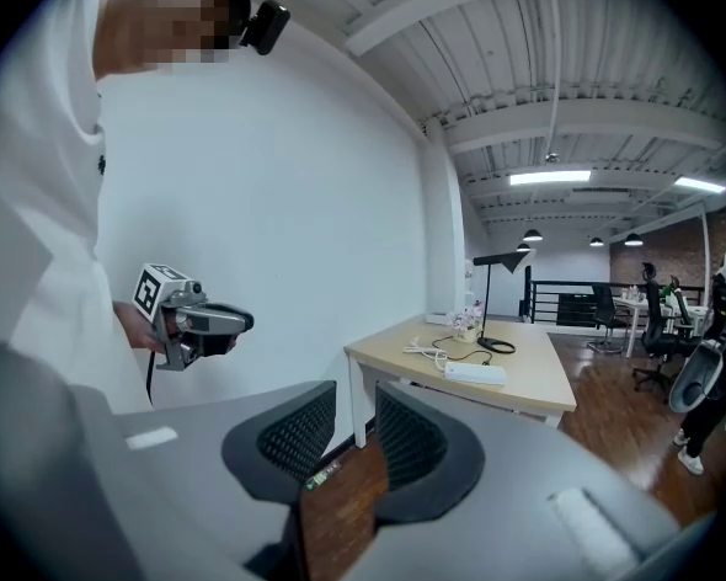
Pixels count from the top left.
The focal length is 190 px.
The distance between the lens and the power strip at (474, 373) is 0.58 metres.
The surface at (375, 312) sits 1.18 metres from the camera.
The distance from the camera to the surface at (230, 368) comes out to 0.55 metres.
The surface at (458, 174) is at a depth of 3.06 metres.
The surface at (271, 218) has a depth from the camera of 0.66 metres.
